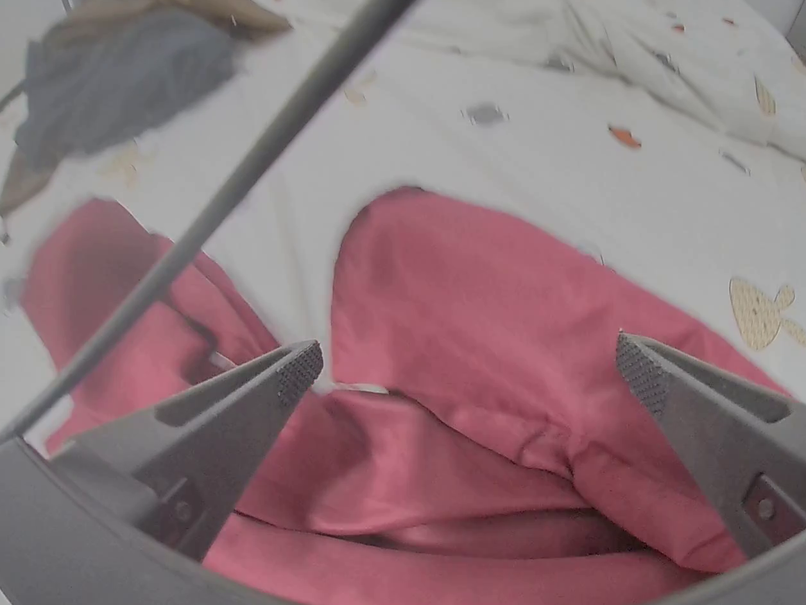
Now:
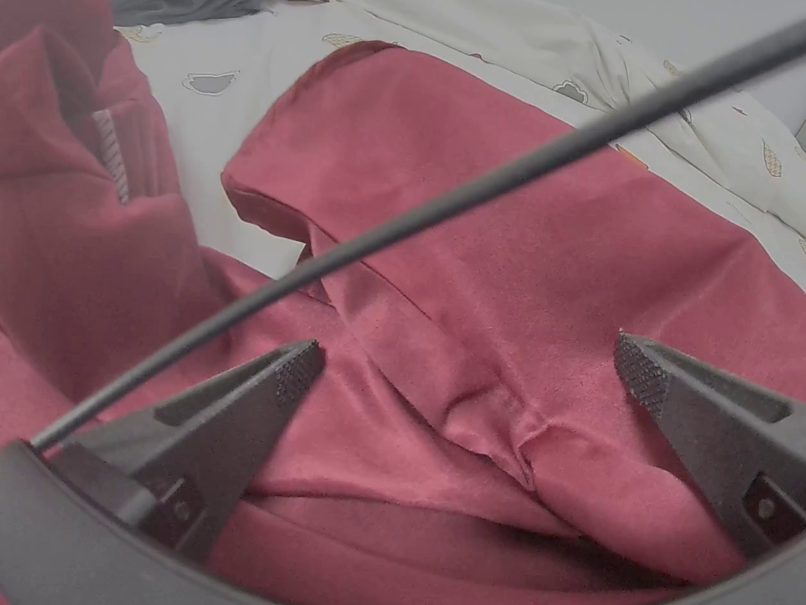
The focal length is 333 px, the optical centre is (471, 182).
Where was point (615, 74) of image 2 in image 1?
[596, 39]
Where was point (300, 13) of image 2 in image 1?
[272, 58]
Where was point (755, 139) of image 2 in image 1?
[746, 77]
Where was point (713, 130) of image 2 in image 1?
[702, 76]
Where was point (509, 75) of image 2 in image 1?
[492, 64]
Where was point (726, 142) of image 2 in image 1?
[716, 87]
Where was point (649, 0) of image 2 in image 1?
out of view
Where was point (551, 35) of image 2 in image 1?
[523, 9]
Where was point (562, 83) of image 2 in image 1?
[546, 58]
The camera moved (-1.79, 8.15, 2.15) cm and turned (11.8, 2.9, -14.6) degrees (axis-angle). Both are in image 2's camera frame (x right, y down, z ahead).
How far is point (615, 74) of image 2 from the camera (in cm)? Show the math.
Match in image 1: (596, 39)
Lens distortion: too large to triangulate
Depth ≈ 40.0 cm
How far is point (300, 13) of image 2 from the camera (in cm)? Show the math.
Match in image 1: (272, 58)
Lens distortion: too large to triangulate
Depth ≈ 40.4 cm
